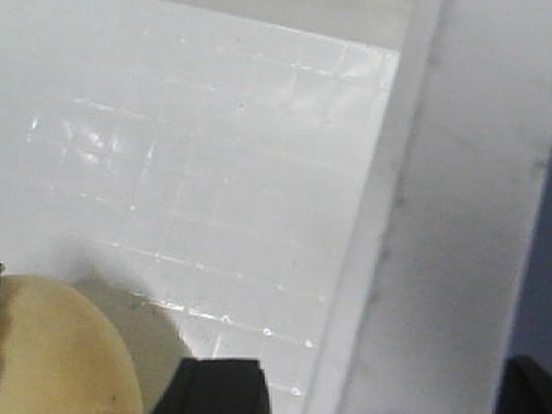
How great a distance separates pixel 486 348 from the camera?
7.5cm

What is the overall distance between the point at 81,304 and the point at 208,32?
0.13 meters

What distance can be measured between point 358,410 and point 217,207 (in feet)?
0.79

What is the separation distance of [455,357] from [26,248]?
0.920 feet

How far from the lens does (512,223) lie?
8.1 centimetres

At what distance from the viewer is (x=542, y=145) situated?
3.23 inches

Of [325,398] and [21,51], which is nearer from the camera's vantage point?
[325,398]

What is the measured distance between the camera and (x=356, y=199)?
299 mm

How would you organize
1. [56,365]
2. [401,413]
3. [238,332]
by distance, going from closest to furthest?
[401,413] < [56,365] < [238,332]

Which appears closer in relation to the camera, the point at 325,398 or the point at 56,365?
the point at 325,398

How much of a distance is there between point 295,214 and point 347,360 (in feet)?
0.75

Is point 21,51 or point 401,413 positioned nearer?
point 401,413

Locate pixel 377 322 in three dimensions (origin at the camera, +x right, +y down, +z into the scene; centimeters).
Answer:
(1.1, 1.2, 7.7)

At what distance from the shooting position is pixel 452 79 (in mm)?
85

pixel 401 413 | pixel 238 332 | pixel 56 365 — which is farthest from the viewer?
pixel 238 332

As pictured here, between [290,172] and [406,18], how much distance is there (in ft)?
0.26

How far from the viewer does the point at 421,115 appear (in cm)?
8.4

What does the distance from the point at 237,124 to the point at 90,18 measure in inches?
3.29

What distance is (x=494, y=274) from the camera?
79 mm

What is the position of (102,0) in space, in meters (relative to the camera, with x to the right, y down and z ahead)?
(-0.075, -0.090, 0.337)

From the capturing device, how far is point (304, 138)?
306 millimetres

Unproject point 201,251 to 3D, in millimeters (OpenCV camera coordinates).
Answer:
(-31, 19, 309)

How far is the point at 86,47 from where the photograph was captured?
336mm
